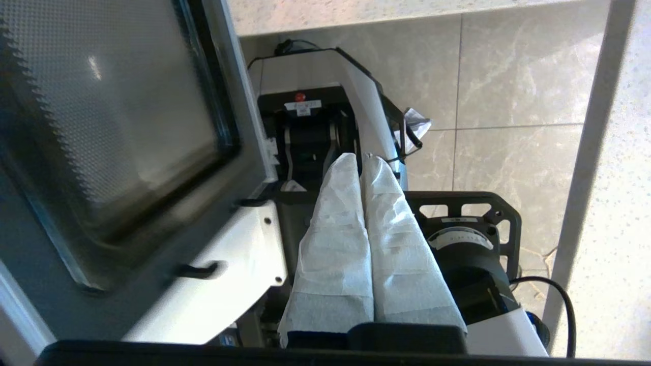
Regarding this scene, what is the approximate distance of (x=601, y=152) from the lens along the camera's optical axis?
326 mm

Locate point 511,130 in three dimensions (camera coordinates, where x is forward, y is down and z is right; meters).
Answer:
(0.965, -0.161, 0.548)

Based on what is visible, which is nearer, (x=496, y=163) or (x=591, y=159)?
(x=591, y=159)

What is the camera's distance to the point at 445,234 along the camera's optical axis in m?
0.351

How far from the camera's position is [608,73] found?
0.994 ft

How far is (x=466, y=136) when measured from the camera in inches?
39.30

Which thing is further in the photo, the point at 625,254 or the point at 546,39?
the point at 546,39

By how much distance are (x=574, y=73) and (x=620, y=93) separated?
0.727 m

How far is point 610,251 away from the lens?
0.370 meters

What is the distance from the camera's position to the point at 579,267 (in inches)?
15.29

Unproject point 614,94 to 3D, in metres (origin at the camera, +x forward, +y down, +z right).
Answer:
(0.308, -0.086, 0.273)

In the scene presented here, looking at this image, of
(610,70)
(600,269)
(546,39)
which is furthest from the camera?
(546,39)

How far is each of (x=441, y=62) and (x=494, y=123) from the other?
243 mm

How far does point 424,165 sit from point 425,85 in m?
0.258

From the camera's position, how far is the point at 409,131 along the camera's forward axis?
952 millimetres

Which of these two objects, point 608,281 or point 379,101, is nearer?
point 608,281

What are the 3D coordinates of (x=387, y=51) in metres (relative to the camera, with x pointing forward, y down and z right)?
(0.927, -0.380, 0.172)

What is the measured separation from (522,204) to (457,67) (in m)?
0.514

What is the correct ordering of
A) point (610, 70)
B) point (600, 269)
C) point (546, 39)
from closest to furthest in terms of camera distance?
point (610, 70) → point (600, 269) → point (546, 39)

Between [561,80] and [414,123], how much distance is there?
403 mm

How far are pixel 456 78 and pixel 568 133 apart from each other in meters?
0.371

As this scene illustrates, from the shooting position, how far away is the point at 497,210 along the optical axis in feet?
1.210

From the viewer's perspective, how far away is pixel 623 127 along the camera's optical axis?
0.313 meters
